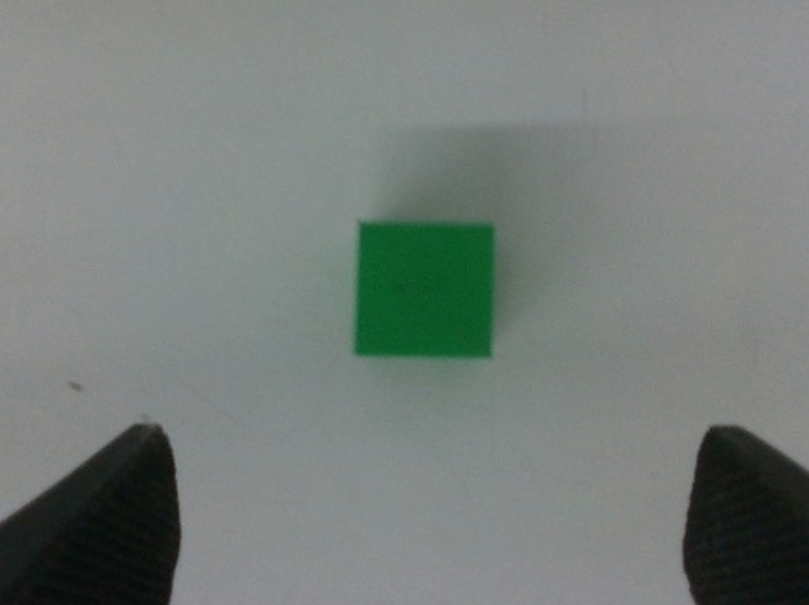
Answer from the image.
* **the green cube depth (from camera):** 303mm
